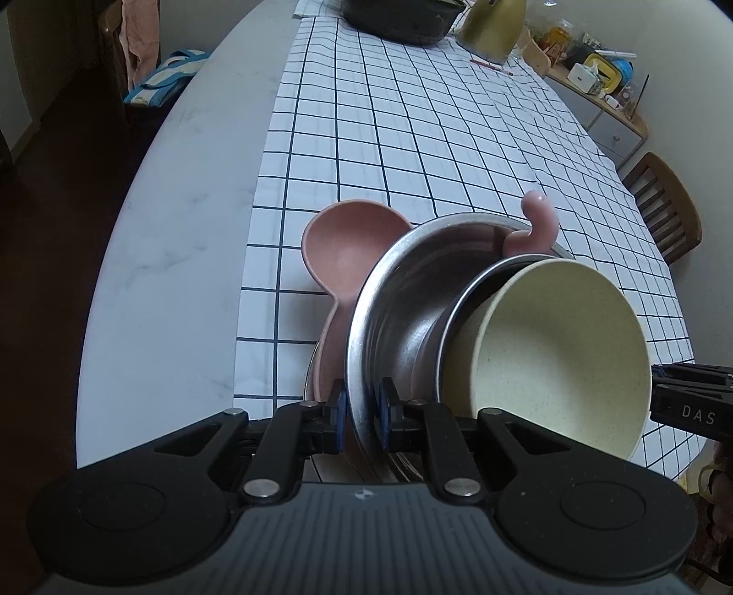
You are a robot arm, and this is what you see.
If I drew a straight line from the long table at (x=151, y=256) to the brass-coloured kettle at (x=493, y=27), how long would it be? Use cm.

around 84.4 cm

In this picture, how far from the camera is the brass-coloured kettle at (x=493, y=27)? Use cm.

around 56.1 cm

Any idea how far the black shallow pan at (x=398, y=23) is from the spot at (x=185, y=132)? Use cm.

around 48.4 cm

Which has more distance from the camera: the spot at (x=276, y=202) or the black shallow pan at (x=398, y=23)?

the black shallow pan at (x=398, y=23)

